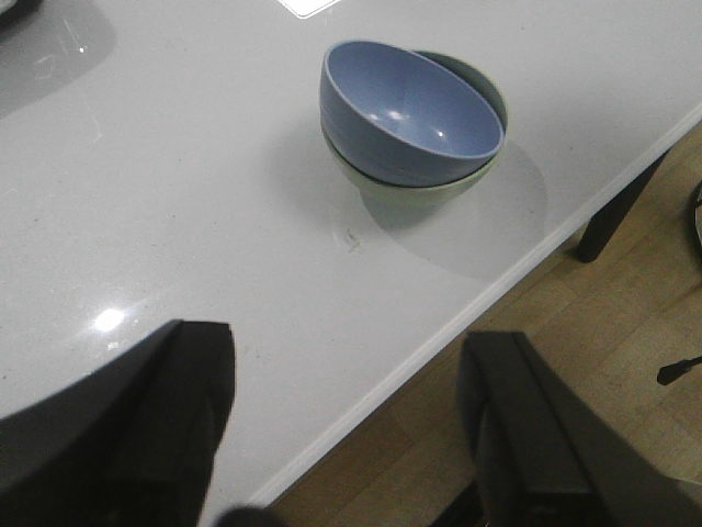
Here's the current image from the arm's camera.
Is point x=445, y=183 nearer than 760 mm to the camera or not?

Yes

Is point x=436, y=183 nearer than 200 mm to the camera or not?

No

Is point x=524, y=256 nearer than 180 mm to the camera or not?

No

